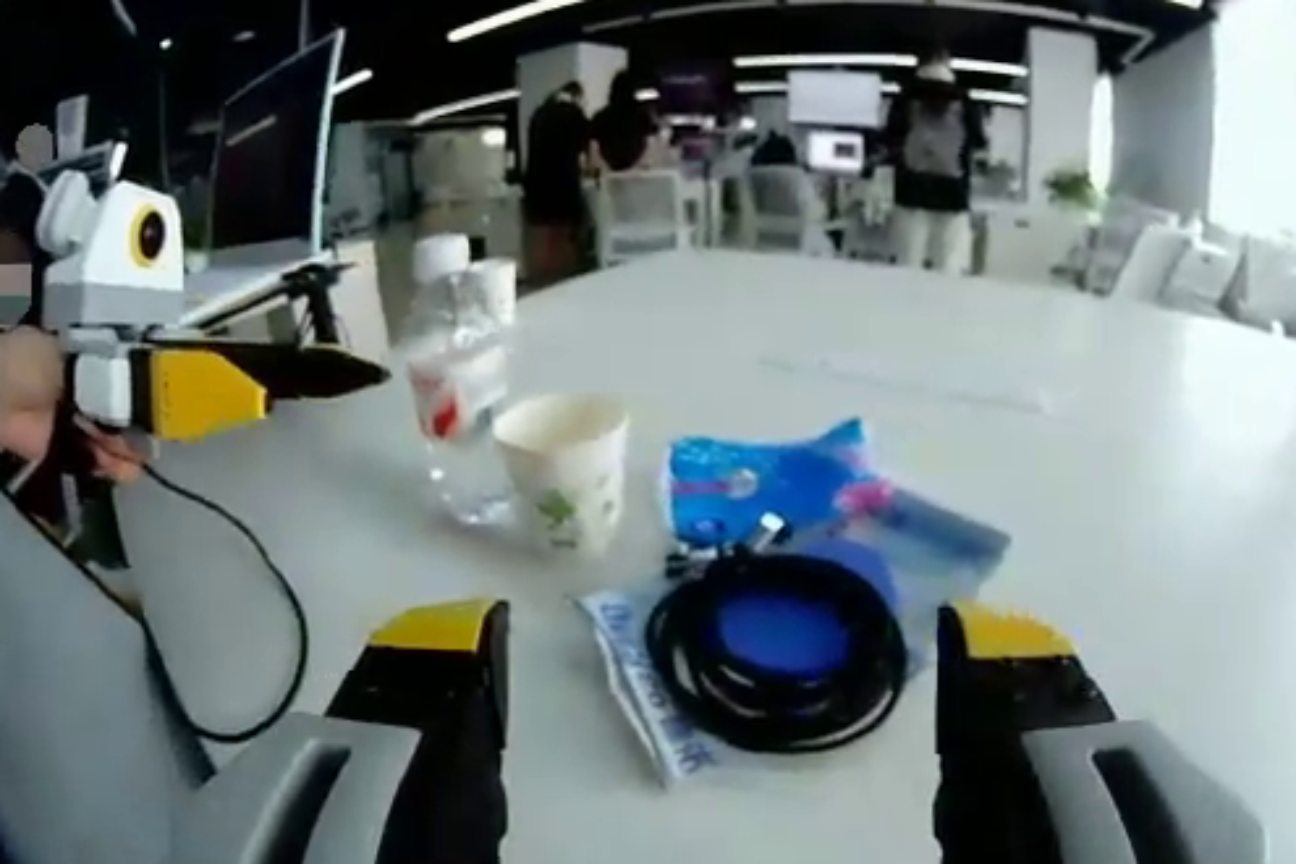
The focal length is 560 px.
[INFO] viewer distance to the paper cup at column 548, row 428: 31.6 centimeters.
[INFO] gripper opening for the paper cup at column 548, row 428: 6.0 centimeters.
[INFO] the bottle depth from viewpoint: 28.5 centimeters.
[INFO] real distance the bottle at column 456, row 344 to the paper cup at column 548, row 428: 7.3 centimeters.
